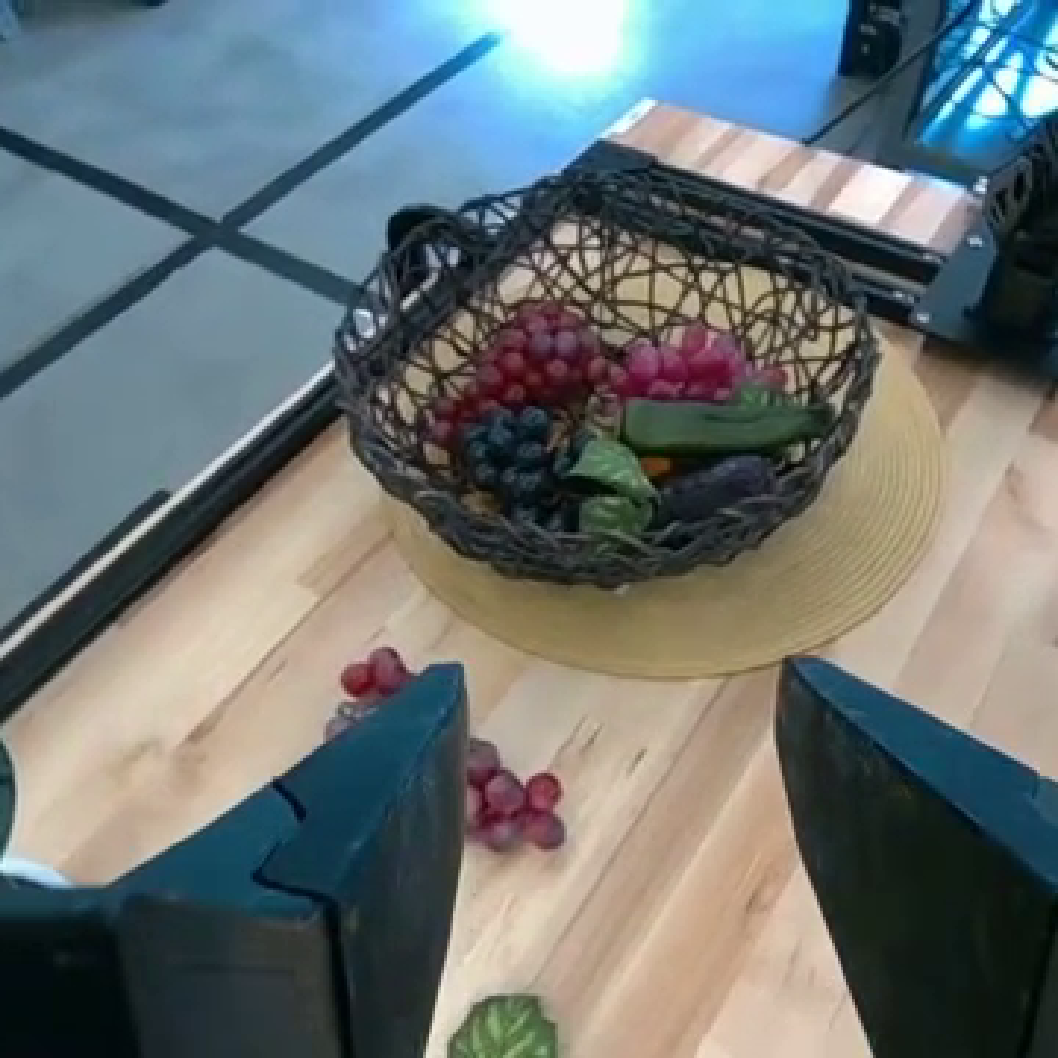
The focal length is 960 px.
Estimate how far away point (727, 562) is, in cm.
52.6
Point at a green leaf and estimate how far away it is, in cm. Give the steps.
Pixel: (603, 465)
Endpoints: (578, 452), (647, 478)
Size in pixels = sqrt((647 - 578)^2 + (478 - 452)^2) = 74 px
True size: about 4.0 cm
Depth = focal length * true size / size in pixels = 960 * 4.0 / 74 = 51.9 cm
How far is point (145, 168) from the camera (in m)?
2.442
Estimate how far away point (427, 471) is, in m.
0.610
